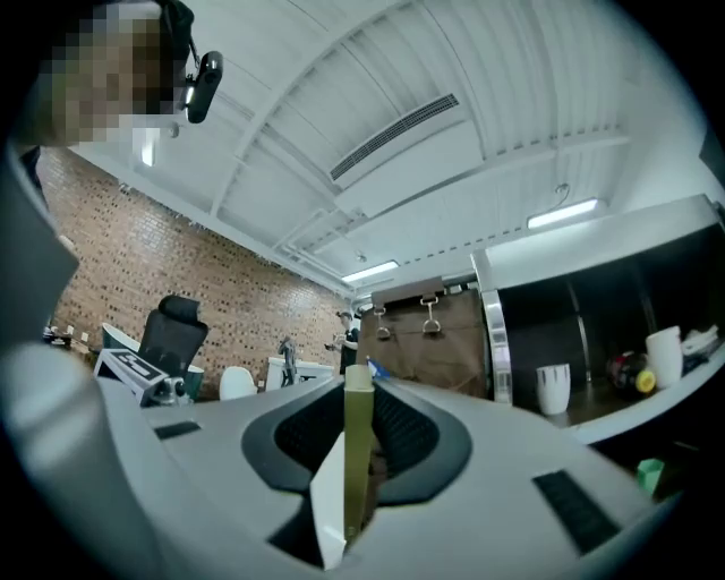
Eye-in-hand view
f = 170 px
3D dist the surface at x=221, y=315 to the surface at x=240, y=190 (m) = 1.9
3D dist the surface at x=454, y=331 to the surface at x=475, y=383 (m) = 0.1
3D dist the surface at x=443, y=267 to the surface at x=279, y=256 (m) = 3.5
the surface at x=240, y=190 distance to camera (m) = 2.1
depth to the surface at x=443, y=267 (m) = 3.6
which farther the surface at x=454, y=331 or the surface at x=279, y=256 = surface at x=279, y=256
